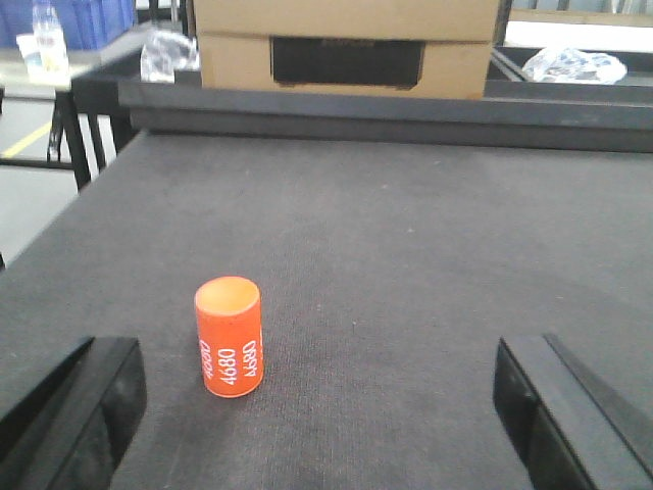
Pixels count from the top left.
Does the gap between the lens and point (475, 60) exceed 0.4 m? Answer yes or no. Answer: yes
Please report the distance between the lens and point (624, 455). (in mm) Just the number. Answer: 75
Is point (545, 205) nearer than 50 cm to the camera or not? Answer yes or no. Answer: no
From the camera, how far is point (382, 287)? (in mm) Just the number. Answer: 503
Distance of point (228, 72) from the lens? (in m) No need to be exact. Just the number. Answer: 0.81
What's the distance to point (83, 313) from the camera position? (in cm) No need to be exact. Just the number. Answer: 46
